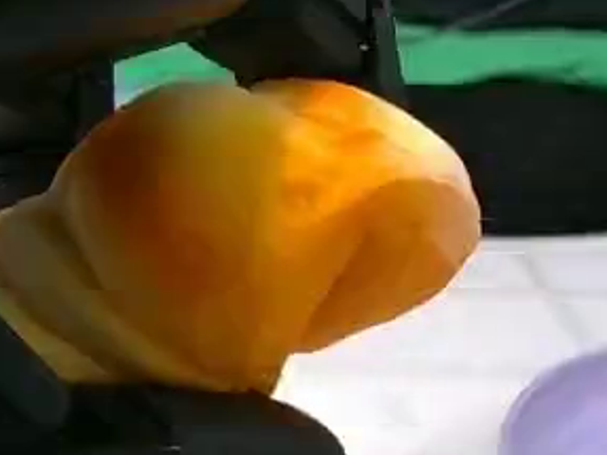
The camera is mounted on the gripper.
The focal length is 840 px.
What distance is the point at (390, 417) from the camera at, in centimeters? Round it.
About 31 cm.

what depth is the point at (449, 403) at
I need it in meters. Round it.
The depth is 0.32 m.

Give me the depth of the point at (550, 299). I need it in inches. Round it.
I'd estimate 17 in.

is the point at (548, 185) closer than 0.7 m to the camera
Yes.

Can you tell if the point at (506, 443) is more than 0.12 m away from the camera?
Yes.

